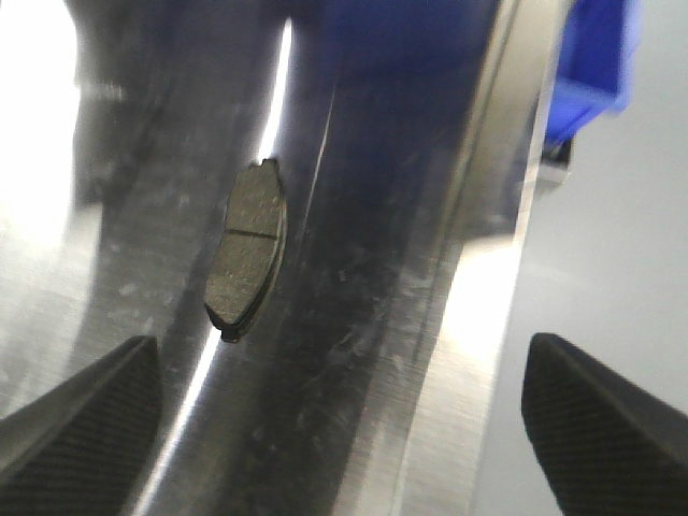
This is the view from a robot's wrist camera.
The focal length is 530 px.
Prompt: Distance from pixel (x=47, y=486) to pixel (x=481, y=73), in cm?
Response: Best guess: 34.8 centimeters.

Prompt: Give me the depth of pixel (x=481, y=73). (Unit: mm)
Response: Its depth is about 360 millimeters.

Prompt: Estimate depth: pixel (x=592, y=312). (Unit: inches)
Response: 43.6 inches or so.

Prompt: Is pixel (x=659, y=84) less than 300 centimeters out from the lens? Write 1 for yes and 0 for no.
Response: 1

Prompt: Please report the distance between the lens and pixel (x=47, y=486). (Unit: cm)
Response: Roughly 7.5 centimeters.

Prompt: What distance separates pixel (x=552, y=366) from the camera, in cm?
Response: Estimated at 10.5 centimeters.

